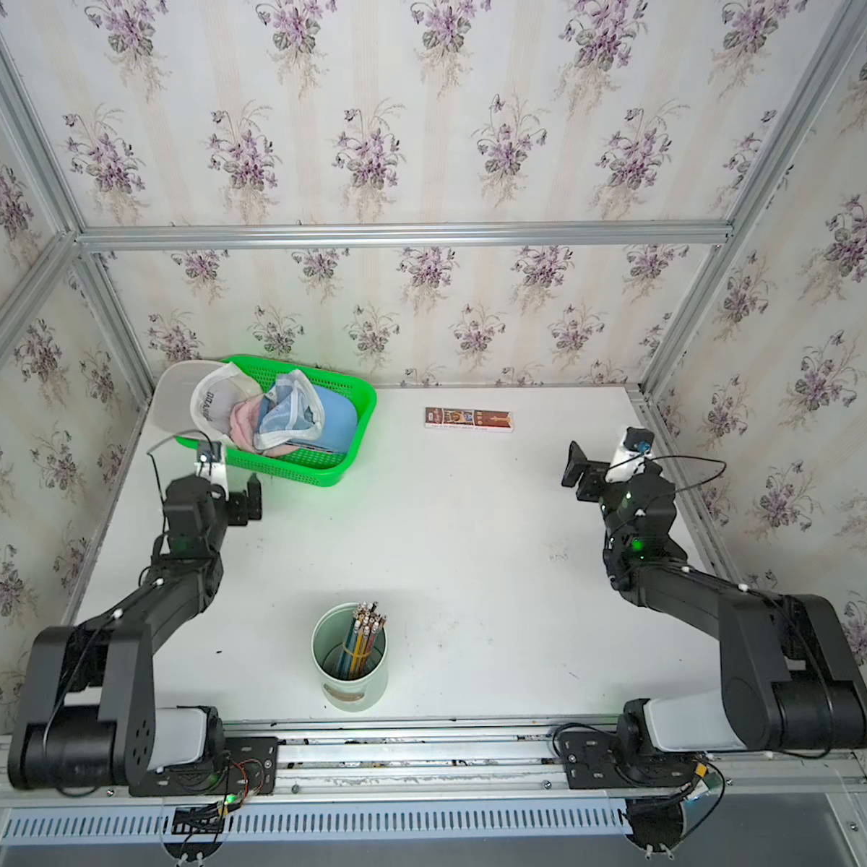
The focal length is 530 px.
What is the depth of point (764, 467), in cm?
93.7
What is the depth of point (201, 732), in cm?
64.0
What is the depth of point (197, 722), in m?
0.631
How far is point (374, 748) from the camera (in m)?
0.767
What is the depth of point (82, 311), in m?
1.019
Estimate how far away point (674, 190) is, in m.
0.930
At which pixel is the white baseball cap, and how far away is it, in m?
(193, 399), 1.058 m
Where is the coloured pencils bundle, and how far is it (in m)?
(368, 623), 0.698 m
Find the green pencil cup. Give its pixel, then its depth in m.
(354, 695), 0.731 m
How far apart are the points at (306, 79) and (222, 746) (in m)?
0.963
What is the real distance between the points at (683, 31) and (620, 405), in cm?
70.1
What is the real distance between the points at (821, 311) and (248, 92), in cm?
95.8
